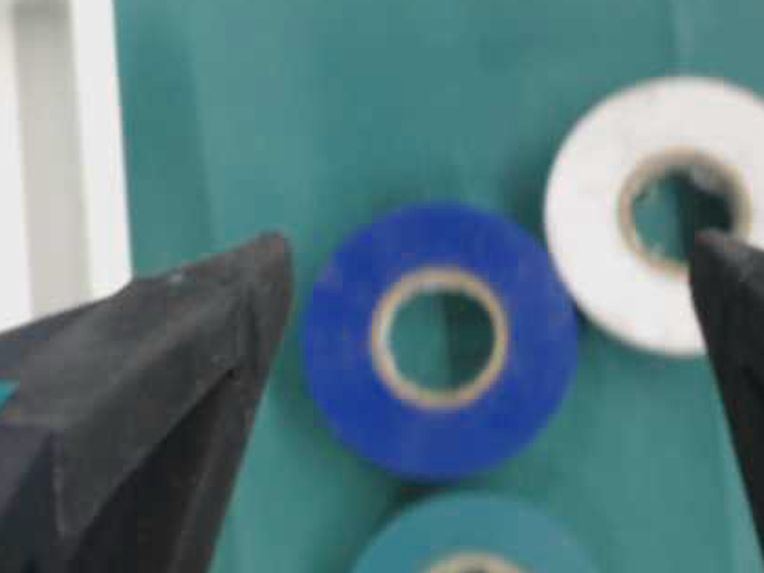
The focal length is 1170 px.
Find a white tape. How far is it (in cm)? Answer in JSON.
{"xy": [702, 127], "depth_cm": 32.3}
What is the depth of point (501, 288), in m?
0.32
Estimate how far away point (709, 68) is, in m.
0.34
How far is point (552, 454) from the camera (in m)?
0.33
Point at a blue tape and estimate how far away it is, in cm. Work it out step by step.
Location: (429, 443)
Edge pixels: (318, 404), (557, 279)
Span in pixels = sqrt((557 - 318)**2 + (404 - 279)**2) = 270 px
Physical span ~ 7.3 cm
Depth = focal length * physical span / span in pixels = 1170 * 7.3 / 270 = 31.6 cm
